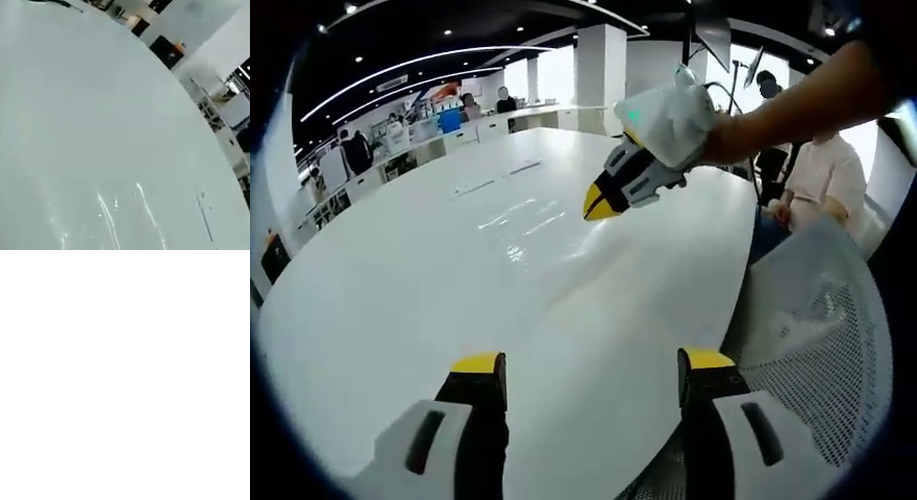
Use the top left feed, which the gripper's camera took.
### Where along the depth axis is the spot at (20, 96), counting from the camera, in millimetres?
243 millimetres

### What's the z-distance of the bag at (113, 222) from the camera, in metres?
0.211 metres

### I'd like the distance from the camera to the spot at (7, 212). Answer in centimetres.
13.7 centimetres

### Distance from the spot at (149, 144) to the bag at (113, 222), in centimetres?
20.5 centimetres

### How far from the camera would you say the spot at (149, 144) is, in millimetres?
394 millimetres

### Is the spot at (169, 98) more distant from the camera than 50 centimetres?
yes

